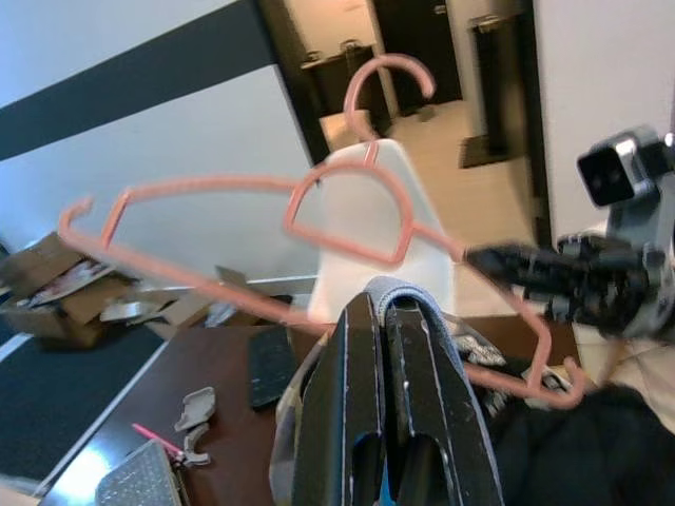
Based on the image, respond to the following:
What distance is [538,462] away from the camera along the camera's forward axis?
0.344 meters

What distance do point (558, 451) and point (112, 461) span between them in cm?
60.6

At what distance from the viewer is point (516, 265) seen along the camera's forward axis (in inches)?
10.65

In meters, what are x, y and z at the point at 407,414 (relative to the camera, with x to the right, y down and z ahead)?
(0.010, 0.025, 0.066)

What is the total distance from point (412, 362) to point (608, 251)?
0.230 m

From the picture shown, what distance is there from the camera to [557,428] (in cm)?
35.9

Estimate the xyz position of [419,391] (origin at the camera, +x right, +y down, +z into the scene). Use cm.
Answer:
(1.3, 2.3, 7.0)

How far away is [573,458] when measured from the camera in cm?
33.5

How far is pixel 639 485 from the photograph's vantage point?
0.331 meters

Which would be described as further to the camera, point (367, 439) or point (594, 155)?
point (594, 155)

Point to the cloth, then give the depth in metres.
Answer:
[388,286], 0.102 metres

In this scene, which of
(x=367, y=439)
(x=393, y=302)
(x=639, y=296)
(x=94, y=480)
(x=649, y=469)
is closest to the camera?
(x=367, y=439)

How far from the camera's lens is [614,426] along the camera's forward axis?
1.163 feet

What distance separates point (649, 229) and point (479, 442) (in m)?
0.255

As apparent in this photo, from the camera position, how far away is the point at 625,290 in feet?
0.808

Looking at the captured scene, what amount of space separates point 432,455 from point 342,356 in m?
0.024

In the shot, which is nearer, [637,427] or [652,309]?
[652,309]

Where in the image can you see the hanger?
(317, 226)

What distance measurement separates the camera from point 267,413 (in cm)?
61.5
